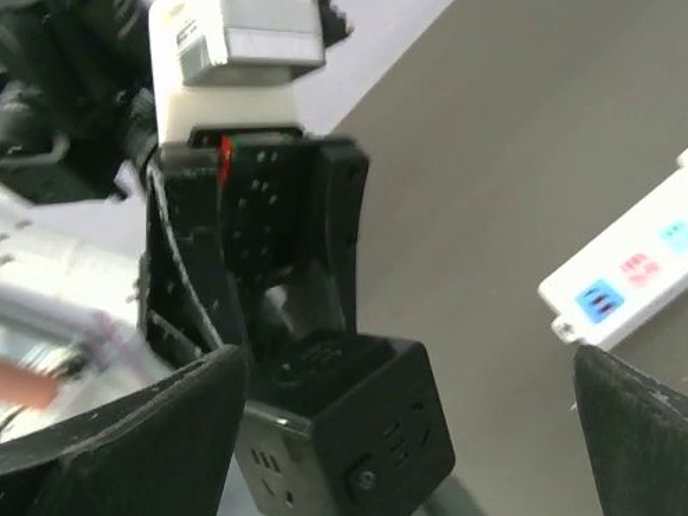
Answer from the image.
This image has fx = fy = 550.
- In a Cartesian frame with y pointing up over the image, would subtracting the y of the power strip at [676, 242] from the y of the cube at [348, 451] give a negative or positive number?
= negative
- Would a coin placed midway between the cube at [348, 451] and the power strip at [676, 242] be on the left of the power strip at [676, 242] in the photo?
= yes
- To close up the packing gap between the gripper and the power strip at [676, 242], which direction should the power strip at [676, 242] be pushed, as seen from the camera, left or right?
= left
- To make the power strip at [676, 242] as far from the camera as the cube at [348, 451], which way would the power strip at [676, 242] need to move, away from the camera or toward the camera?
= toward the camera
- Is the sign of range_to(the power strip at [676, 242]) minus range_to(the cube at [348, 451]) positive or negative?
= positive
